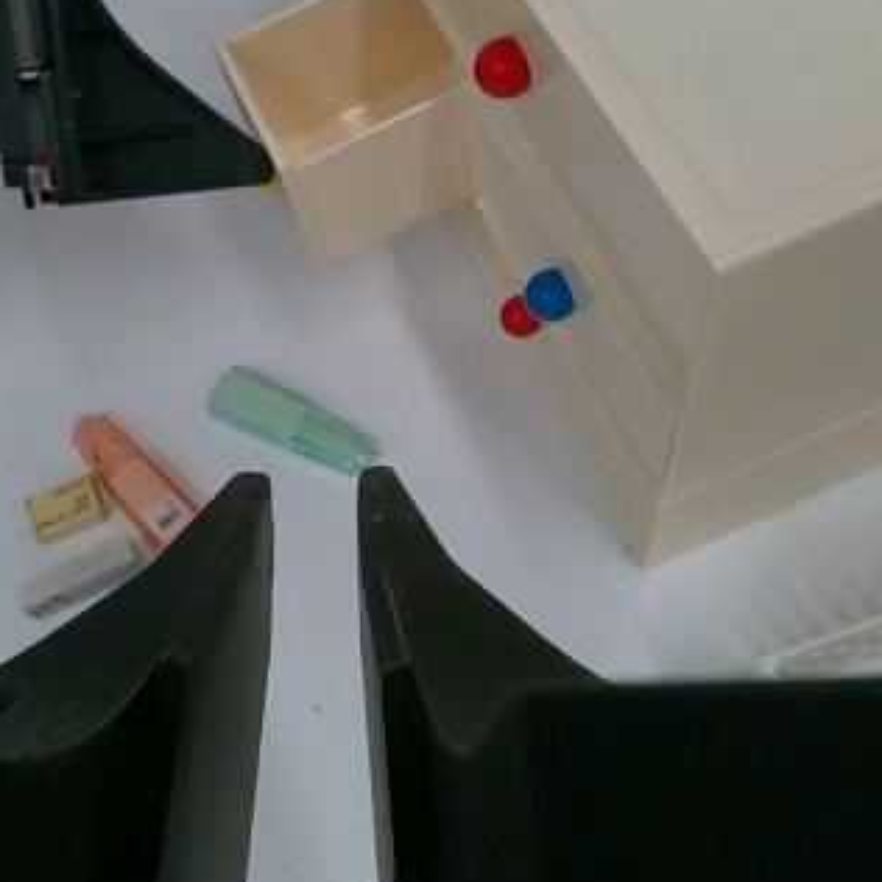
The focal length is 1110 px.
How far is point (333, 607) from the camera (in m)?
0.476
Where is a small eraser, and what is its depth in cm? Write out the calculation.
Position in the image: (65, 509)
Edges: (30, 524), (100, 496)
Span in pixels = √((100 − 30)² + (524 − 496)²) = 75 px
Physical span ≈ 3.4 cm
Depth = focal length × physical span / span in pixels = 1110 × 3.4 / 75 = 50.3 cm
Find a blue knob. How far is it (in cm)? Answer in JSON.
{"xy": [551, 300], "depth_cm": 39.0}
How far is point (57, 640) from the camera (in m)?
0.090
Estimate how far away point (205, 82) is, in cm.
63.1
